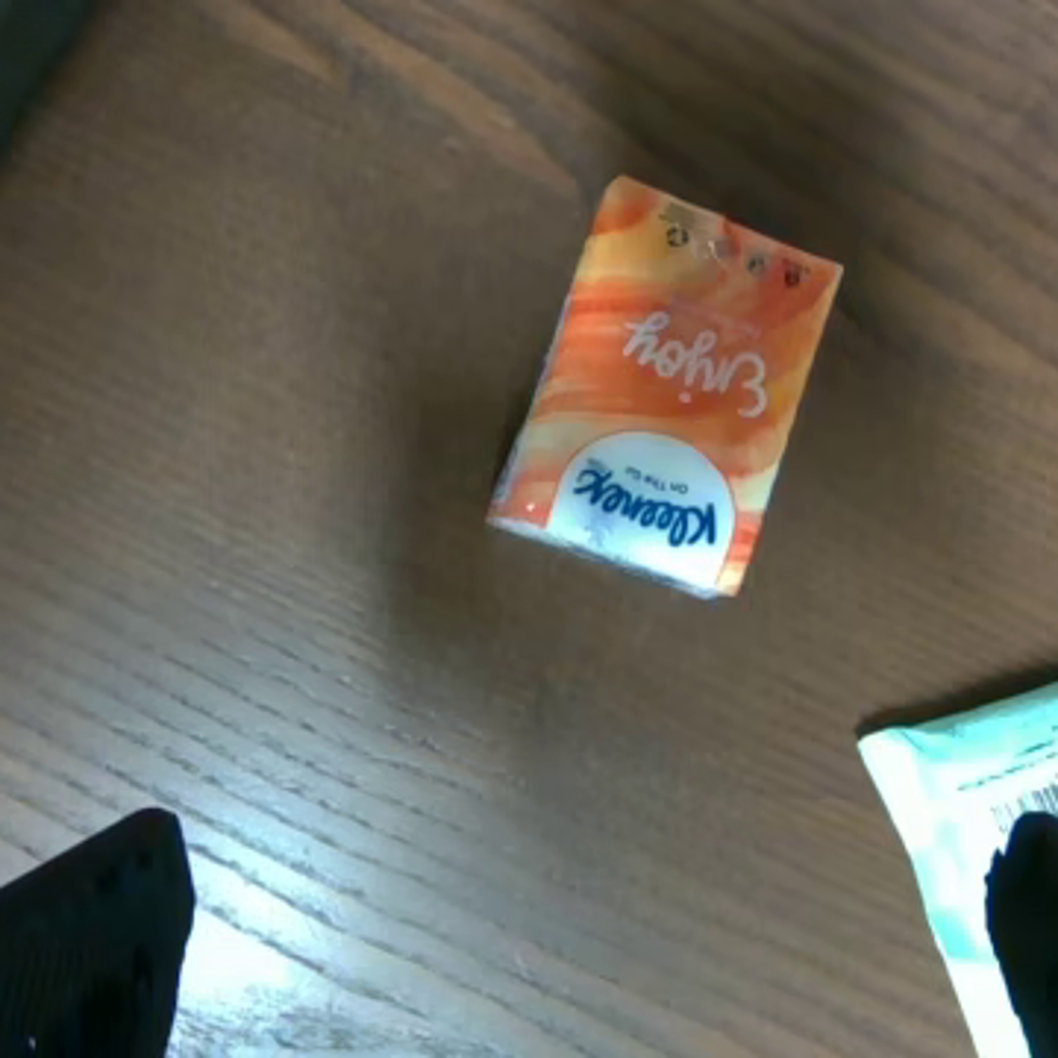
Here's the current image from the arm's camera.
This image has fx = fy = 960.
Q1. how wide would u say the orange tissue pack is
A1. Around 5 cm

Q2. What is the distance between the camera and the orange tissue pack?
A2. Around 19 cm

Q3. Estimate the physical length of the orange tissue pack from the picture.
A3. Around 7 cm

